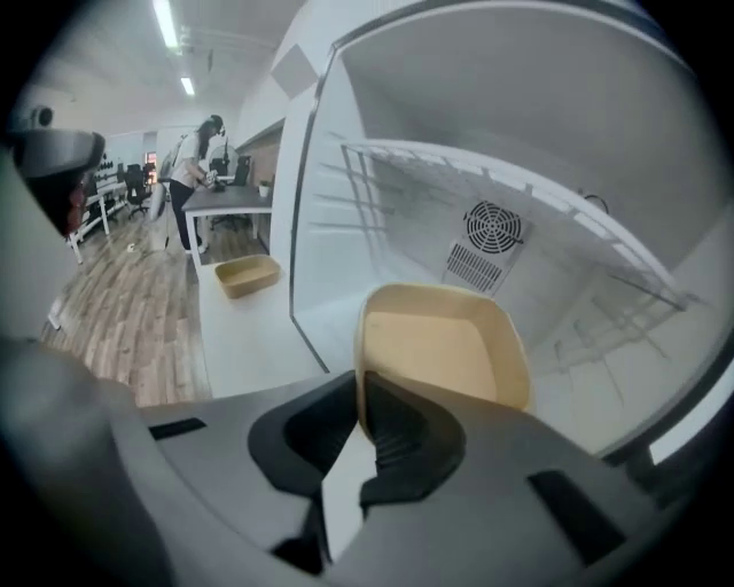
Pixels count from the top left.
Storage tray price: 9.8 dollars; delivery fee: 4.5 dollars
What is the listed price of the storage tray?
The storage tray is listed at 9.8 dollars.

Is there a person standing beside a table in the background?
Yes, a person is standing at a table in the background.

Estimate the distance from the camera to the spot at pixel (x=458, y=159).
10.6 cm

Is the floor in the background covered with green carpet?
No, the floor has a wood-look surface.

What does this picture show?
A gripper holds a yellowish tray in front of an open white fridge-like compartment, with a similar tray on a white surface and a person standing at a table in the background.

